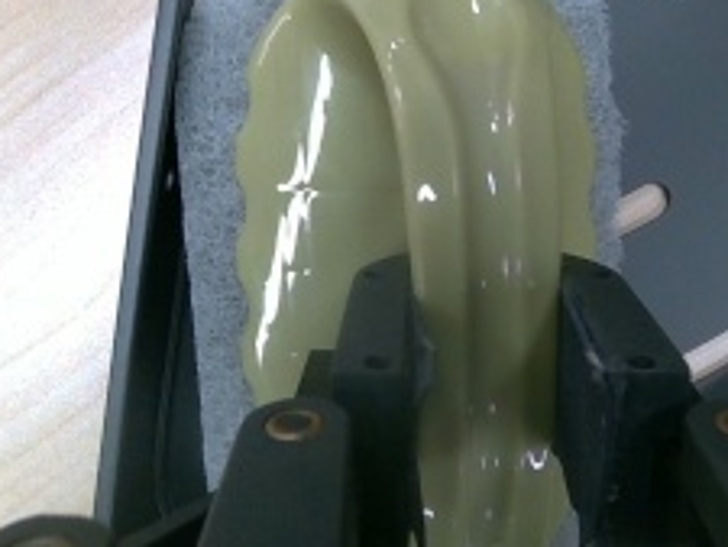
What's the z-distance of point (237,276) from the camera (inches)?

I'd estimate 4.8 in.

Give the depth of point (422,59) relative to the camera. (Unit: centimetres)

About 9.3 cm from the camera.

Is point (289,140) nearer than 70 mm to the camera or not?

no

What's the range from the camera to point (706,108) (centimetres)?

It's 15.0 cm away.

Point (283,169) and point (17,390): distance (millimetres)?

Around 91 mm.

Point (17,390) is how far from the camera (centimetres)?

Roughly 15.7 cm.

